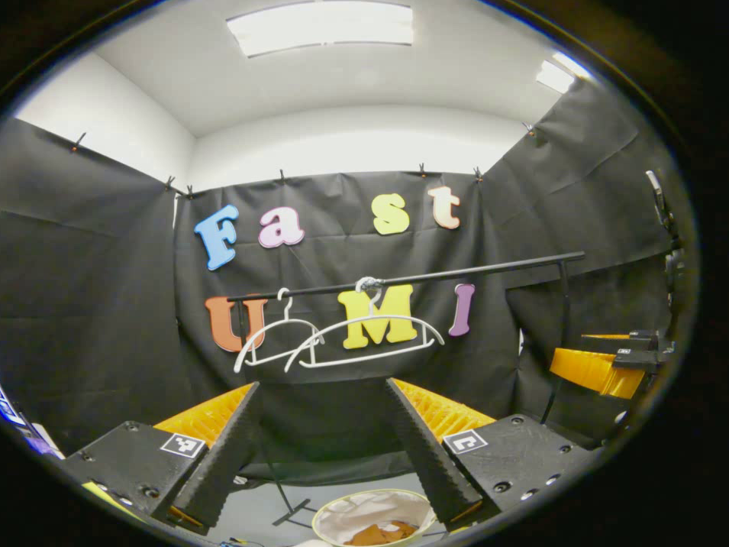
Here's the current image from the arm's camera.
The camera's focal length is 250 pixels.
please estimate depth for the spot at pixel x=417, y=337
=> About 1002 millimeters.
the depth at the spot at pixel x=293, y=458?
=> About 811 millimeters.
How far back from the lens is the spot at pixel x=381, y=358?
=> About 957 millimeters.
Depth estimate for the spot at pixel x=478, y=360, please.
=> About 989 millimeters.
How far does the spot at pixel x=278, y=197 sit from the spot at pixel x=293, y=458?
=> About 1436 millimeters.
